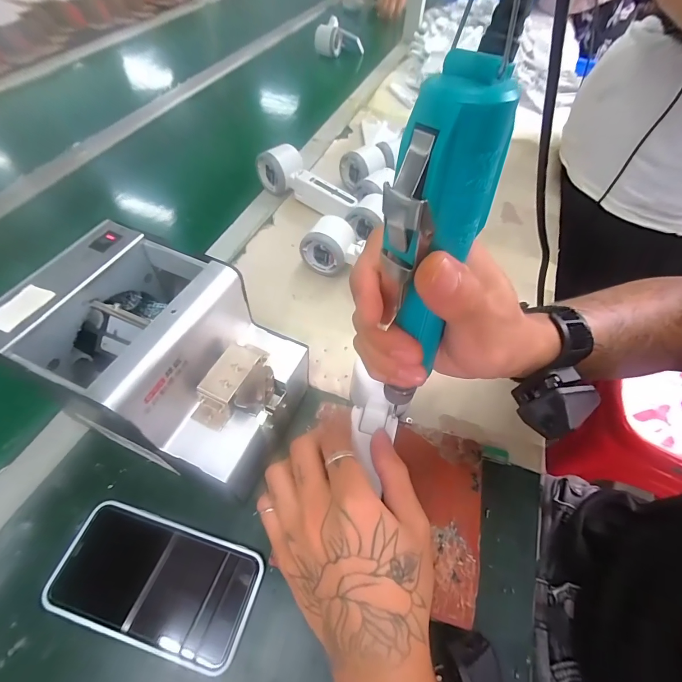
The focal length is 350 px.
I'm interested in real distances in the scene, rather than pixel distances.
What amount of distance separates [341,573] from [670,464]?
726 millimetres

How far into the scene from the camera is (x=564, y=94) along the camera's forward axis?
77.5 centimetres

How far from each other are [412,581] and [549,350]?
0.166 meters

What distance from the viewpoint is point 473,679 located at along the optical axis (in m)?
0.202

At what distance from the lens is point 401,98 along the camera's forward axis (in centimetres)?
73.7

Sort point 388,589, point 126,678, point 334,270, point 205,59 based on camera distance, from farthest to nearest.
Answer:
point 205,59
point 334,270
point 126,678
point 388,589

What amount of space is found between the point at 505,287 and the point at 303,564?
200 mm

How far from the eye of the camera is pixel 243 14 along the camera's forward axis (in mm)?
1266

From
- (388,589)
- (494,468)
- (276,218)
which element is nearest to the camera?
(388,589)

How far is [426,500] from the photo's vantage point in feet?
0.898

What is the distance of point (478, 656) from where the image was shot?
20.9 cm

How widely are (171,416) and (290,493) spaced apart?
10.3 centimetres

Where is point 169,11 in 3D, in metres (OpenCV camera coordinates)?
(-0.514, -0.988, 1.060)

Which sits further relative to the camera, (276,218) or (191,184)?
(191,184)

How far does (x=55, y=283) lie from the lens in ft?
0.779

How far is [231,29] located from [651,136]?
1.462 metres

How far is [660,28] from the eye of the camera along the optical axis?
0.446m

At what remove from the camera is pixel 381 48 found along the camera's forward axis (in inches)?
49.25

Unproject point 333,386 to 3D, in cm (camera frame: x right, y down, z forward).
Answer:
(-0.8, 4.8, 37.0)

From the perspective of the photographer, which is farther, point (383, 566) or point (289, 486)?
point (289, 486)

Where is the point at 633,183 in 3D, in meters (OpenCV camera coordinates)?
(0.395, -0.213, 0.478)

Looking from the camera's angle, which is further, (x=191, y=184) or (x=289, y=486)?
(x=191, y=184)

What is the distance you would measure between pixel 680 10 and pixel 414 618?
0.565 metres
